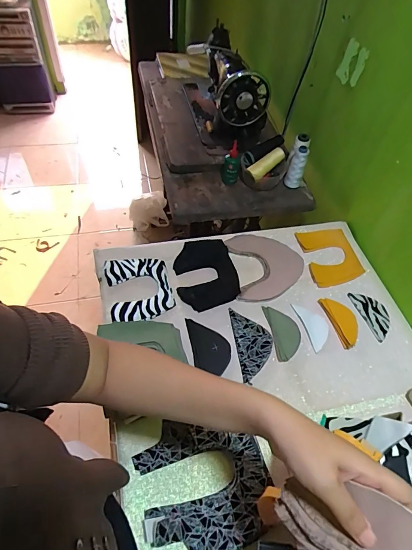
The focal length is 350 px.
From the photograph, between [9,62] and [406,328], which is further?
[9,62]

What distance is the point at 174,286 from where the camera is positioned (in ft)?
2.38

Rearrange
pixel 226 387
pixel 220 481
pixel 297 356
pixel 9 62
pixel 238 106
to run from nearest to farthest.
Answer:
pixel 226 387
pixel 220 481
pixel 297 356
pixel 238 106
pixel 9 62

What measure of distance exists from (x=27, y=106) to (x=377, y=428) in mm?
2635

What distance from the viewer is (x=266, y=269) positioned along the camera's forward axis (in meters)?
0.75

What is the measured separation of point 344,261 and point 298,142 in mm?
329

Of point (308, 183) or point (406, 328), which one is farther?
point (308, 183)

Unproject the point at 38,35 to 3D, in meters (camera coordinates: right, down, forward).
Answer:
(-1.027, -1.463, 2.117)

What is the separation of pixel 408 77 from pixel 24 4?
2336 mm

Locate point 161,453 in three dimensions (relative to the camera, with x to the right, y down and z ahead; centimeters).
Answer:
(-6.9, 27.5, 53.2)

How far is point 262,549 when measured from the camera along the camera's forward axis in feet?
1.29

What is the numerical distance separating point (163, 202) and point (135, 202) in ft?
0.45

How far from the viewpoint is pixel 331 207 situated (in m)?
0.89

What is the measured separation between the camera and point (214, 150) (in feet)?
3.24

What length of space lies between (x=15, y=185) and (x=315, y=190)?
1732 millimetres

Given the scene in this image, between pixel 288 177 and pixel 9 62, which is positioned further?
pixel 9 62

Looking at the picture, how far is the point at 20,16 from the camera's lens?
202.6cm

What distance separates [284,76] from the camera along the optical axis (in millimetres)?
1209

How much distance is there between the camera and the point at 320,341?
66.8cm

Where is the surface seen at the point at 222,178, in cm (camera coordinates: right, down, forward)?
(4.4, -25.7, 92.5)

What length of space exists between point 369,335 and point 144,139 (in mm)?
1906

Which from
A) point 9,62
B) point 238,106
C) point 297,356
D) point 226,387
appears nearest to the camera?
point 226,387

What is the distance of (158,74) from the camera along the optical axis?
126.2 centimetres
